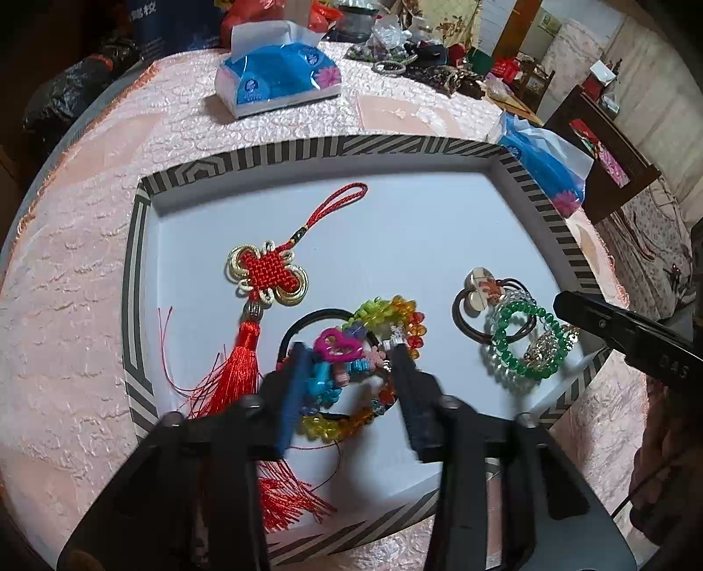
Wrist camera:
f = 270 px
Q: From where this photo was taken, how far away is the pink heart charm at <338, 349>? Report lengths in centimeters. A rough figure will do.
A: 13 cm
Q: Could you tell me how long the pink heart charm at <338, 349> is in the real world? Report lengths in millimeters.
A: 23 mm
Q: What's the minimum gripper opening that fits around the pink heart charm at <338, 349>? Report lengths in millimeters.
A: 15 mm
